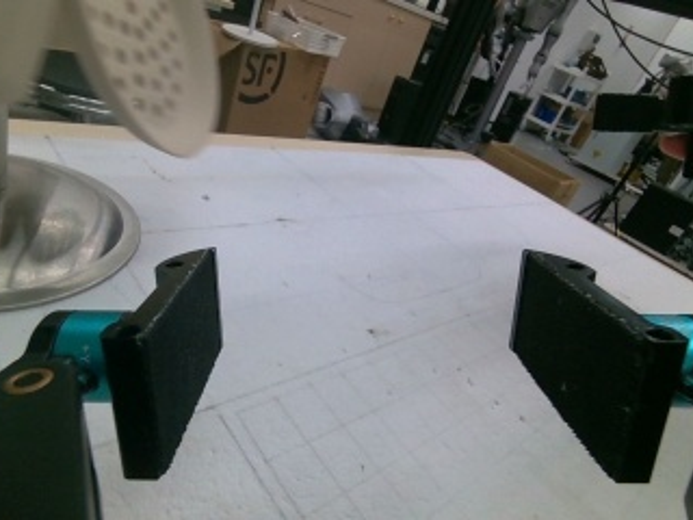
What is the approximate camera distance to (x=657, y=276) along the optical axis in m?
0.56

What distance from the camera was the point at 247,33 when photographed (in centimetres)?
167.7

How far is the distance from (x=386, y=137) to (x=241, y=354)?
2.87 meters

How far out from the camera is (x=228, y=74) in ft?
5.50

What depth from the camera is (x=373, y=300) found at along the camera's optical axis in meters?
0.30

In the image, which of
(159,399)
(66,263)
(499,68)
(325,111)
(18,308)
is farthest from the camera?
(499,68)

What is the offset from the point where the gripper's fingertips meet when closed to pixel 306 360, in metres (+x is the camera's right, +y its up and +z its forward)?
(-0.024, -0.042, 0.115)

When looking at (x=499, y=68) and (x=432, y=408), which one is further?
(x=499, y=68)

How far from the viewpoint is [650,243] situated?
2.80m

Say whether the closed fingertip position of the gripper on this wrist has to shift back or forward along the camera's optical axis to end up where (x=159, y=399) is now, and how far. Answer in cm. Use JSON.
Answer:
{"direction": "back", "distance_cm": 4.2}

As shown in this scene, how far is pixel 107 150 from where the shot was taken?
34.2 cm

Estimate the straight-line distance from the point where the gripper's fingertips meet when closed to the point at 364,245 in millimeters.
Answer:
243

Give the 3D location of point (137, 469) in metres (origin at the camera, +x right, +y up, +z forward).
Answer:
(-0.033, -0.033, 0.073)

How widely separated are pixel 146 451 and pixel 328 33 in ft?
6.70

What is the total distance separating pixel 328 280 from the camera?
29.7 centimetres

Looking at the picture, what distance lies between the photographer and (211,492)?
6.21 inches

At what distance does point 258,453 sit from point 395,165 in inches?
16.93

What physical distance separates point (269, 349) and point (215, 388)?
0.124 feet

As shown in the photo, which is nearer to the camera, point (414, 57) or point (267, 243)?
point (267, 243)

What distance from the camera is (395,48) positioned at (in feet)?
10.79

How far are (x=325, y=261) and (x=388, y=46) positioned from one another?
10.798 ft

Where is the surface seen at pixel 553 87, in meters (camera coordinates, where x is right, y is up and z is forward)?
(1.932, 1.615, 4.485)

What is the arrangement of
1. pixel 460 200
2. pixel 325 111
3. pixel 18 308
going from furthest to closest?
pixel 325 111
pixel 460 200
pixel 18 308

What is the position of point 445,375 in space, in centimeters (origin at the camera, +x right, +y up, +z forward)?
(5.3, -6.3, 25.8)

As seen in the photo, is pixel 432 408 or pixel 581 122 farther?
pixel 581 122

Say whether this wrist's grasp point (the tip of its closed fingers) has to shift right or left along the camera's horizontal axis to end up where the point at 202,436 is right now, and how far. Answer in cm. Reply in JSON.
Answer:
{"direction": "left", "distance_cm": 5.8}

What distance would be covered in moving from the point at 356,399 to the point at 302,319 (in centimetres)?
5.6
